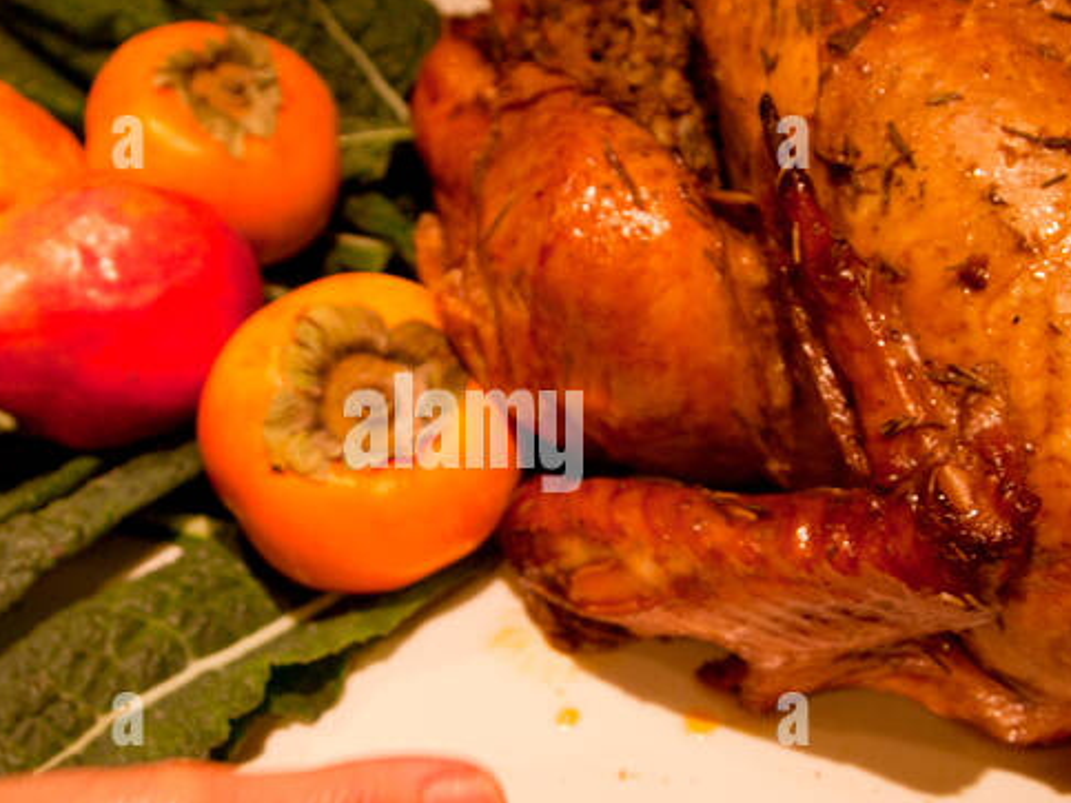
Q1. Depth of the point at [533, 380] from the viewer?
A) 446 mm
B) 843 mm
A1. A)

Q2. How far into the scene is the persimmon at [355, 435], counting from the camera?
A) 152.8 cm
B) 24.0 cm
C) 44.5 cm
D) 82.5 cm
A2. C)

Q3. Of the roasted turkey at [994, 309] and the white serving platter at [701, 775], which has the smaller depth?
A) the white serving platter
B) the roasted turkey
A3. B)

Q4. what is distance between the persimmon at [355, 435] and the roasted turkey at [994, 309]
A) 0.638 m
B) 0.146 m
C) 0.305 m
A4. B)

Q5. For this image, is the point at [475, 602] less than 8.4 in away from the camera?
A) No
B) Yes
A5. A)

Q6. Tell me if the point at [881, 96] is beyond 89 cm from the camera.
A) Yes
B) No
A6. B)

